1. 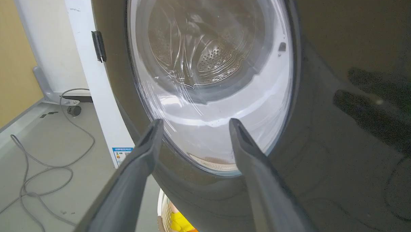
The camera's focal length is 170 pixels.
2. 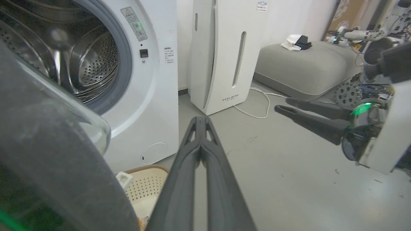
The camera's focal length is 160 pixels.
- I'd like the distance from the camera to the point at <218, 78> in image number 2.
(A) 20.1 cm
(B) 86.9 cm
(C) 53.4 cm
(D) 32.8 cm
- (B)
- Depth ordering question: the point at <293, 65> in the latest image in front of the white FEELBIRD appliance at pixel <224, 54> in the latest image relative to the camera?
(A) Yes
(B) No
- (B)
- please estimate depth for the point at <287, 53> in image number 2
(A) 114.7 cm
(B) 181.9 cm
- (A)
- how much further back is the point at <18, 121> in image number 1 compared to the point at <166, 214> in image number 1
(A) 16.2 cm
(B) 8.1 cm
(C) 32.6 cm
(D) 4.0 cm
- (C)
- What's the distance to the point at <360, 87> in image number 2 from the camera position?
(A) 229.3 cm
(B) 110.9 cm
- (B)
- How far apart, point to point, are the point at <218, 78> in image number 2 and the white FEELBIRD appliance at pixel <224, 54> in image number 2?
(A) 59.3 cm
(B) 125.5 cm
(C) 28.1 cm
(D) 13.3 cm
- (D)
